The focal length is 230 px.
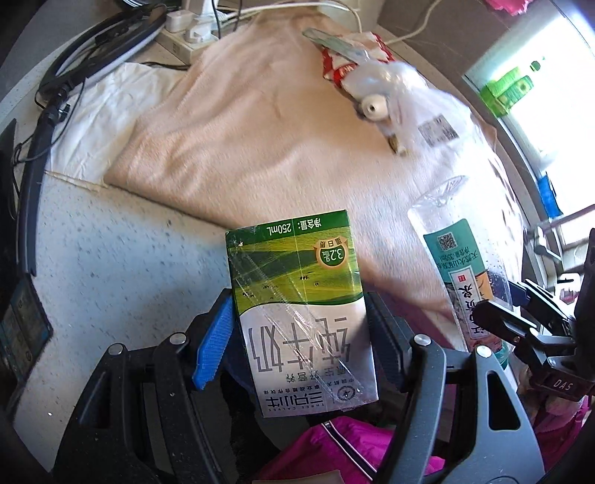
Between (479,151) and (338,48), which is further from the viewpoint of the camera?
(479,151)

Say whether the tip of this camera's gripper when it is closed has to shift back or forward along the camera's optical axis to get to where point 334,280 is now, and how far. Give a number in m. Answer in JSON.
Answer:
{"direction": "back", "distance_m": 0.030}

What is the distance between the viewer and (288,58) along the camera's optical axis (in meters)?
0.255

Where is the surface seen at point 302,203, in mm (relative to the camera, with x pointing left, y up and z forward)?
(-3, 26, 183)

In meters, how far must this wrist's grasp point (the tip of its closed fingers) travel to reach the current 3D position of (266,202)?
0.077

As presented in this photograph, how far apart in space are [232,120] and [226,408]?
0.824 ft

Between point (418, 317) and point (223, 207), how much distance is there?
0.766 ft

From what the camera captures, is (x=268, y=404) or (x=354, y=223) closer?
(x=268, y=404)

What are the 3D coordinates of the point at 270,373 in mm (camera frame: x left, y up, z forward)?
(13, -65, 93)

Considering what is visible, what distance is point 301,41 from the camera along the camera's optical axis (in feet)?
0.941

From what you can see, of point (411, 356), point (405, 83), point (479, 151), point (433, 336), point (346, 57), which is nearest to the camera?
point (411, 356)

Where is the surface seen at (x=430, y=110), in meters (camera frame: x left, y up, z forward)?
(-0.152, 0.145, 0.204)

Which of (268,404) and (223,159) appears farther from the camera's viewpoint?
(223,159)

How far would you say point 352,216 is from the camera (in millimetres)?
196

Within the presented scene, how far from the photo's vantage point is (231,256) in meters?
0.108

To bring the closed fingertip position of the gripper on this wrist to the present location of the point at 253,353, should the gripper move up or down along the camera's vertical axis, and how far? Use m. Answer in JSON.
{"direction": "down", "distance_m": 0.022}

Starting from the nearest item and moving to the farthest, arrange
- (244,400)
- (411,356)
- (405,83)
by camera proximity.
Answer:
(411,356) < (244,400) < (405,83)

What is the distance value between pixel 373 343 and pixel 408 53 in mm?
713

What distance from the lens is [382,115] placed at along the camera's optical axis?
0.230 m

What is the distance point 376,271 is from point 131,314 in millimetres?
207

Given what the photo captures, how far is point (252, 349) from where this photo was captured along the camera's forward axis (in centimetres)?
9.8

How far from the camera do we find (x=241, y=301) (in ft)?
0.334

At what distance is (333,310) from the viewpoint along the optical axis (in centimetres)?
9.8

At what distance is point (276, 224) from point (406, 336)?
0.250 feet

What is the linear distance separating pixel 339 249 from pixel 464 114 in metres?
0.224

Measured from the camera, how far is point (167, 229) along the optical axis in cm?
16.2

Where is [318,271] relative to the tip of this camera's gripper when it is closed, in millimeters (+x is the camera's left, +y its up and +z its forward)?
(-9, 18, -29)
